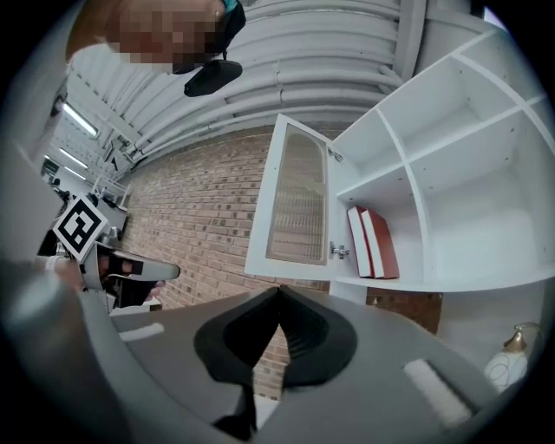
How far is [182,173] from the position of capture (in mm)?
1241

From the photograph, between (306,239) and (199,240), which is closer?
(306,239)

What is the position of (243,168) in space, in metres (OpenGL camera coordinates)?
(-0.279, 0.422, -1.011)

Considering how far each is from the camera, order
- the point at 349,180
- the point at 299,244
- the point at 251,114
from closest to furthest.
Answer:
1. the point at 299,244
2. the point at 349,180
3. the point at 251,114

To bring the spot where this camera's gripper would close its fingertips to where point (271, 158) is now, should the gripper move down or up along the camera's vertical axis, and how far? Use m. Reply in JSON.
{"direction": "up", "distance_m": 0.265}

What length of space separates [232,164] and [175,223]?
0.743 m

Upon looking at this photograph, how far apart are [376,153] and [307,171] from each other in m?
0.457

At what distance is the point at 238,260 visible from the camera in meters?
0.771

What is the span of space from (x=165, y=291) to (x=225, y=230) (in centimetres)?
79.9

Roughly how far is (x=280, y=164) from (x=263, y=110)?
1052 mm

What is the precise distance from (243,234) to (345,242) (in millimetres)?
595

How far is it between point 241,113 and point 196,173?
2.515ft

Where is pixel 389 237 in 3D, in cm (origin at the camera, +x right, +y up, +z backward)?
(46.4, -7.0, -44.2)

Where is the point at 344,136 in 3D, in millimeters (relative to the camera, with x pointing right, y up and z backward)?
(323, 402, -527)

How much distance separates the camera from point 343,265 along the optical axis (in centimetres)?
43.3

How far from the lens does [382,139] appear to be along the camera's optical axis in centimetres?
46.6

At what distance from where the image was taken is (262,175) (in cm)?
94.0

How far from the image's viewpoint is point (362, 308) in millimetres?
61

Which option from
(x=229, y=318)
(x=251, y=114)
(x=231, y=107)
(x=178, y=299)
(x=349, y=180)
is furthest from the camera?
(x=251, y=114)

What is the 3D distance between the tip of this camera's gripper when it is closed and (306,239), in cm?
31.7

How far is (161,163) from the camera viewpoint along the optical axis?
1530 mm

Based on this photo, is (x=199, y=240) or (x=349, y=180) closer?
(x=349, y=180)

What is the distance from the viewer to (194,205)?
1016mm

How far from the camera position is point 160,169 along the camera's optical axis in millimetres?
1461

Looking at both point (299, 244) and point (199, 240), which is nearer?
point (299, 244)

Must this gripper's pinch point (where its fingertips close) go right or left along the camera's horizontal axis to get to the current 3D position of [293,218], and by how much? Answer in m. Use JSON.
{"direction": "right", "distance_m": 0.058}

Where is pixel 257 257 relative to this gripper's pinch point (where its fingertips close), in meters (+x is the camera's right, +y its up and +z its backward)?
(-0.047, -0.048, -0.234)
